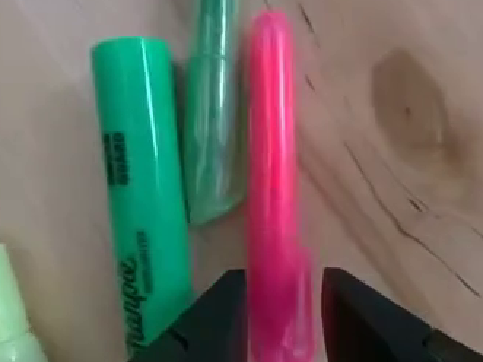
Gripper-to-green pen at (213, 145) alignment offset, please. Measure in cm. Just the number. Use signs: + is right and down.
-1.8, -3.0
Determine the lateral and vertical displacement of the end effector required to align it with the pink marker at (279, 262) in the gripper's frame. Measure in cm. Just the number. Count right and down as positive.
-0.3, -0.7
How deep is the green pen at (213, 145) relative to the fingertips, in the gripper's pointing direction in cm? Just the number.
1.2
